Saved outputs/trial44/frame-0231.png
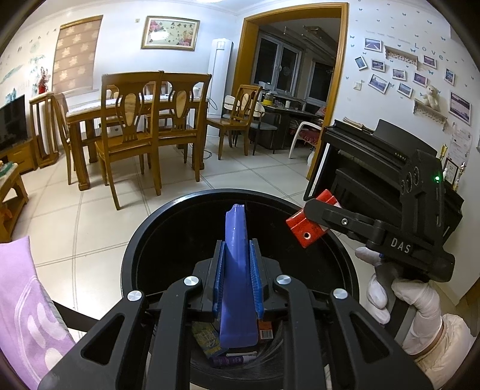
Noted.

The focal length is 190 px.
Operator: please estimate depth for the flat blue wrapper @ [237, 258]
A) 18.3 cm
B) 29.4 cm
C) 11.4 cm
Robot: C
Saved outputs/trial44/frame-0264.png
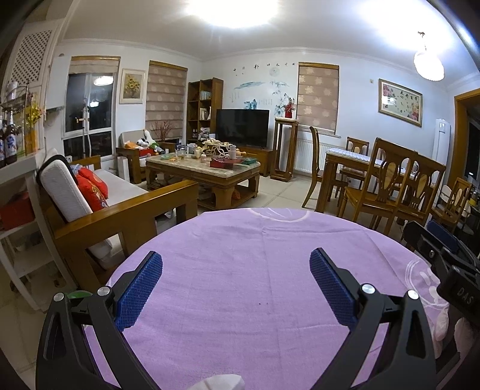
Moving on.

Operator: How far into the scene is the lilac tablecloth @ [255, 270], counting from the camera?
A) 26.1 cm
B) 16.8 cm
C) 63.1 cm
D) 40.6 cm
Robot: A
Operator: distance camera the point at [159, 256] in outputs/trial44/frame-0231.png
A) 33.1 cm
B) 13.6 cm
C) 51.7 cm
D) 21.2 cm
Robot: D
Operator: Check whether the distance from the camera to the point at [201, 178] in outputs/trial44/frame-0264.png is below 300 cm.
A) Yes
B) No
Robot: A
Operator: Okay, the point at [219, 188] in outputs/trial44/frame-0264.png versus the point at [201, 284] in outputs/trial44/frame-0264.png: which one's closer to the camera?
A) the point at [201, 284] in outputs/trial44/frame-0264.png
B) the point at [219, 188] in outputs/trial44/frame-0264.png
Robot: A
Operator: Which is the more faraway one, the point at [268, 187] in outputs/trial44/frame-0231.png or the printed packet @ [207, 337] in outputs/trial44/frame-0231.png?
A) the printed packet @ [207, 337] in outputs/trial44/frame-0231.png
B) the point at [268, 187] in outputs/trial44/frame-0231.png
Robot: B
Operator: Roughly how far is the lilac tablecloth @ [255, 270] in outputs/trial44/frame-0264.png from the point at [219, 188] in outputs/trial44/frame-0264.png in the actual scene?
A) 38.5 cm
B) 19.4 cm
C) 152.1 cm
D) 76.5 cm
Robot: C
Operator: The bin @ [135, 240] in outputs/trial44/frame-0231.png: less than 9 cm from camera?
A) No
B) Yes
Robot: A
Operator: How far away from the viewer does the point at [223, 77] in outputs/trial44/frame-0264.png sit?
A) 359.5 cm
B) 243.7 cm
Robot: A
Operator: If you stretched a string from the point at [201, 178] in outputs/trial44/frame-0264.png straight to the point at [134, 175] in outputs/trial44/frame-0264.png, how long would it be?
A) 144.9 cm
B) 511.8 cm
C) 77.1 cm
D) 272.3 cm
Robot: A
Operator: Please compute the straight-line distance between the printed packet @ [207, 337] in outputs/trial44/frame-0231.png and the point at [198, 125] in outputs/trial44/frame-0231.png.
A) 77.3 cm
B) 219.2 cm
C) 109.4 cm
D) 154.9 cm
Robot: D
